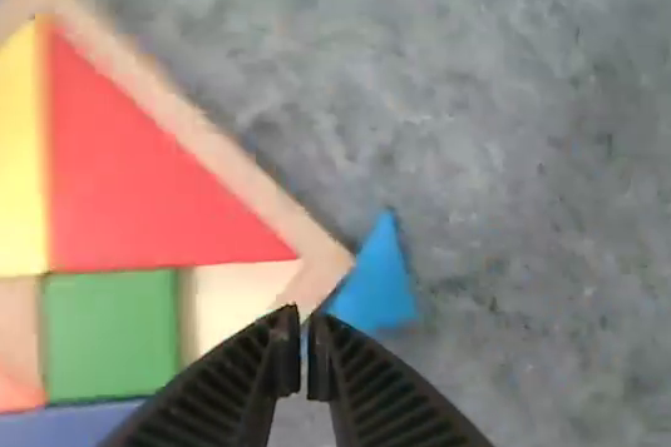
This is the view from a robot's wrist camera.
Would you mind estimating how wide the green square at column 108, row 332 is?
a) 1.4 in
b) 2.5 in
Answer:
a
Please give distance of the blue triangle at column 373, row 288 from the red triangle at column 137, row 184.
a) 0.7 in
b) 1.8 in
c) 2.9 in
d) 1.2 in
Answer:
c
